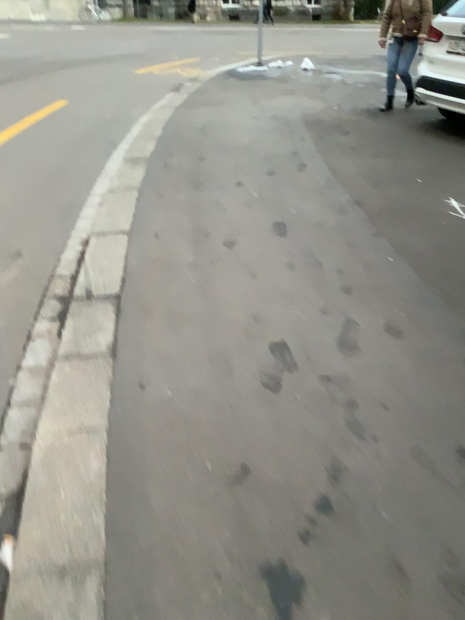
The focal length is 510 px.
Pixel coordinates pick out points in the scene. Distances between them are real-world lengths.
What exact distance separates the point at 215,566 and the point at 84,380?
0.99 meters

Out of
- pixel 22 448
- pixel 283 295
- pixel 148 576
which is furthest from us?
pixel 283 295

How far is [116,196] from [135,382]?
2.35 metres

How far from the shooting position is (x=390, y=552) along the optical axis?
136cm

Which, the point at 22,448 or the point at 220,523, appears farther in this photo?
the point at 22,448

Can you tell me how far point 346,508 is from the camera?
4.86ft

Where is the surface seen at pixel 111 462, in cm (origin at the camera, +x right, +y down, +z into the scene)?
(-39, 51, 165)

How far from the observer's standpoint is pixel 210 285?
8.85 feet

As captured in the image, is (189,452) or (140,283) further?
(140,283)

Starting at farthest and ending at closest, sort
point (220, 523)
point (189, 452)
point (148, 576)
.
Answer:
1. point (189, 452)
2. point (220, 523)
3. point (148, 576)

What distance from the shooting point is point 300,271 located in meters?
2.81

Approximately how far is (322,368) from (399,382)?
0.98 ft

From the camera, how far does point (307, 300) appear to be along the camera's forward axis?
8.30ft

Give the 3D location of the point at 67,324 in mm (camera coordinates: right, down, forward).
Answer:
(-795, 103, 2482)

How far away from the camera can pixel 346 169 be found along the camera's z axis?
4441 millimetres

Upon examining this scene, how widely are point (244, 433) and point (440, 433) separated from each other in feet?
2.18

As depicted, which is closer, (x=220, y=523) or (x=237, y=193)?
(x=220, y=523)

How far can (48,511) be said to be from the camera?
150cm

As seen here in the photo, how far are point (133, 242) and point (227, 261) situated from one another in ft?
2.23

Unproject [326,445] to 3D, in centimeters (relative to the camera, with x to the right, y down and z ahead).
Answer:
(32, 47, 169)

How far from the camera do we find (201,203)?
3.76 meters

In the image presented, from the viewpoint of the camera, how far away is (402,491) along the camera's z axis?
60.3 inches

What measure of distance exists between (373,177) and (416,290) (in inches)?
77.4
